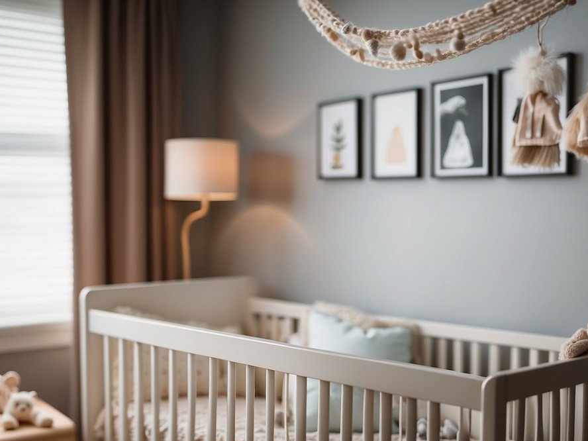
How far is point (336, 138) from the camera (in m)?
2.85
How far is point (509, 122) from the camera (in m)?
2.31
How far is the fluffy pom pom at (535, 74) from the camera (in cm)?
204.7
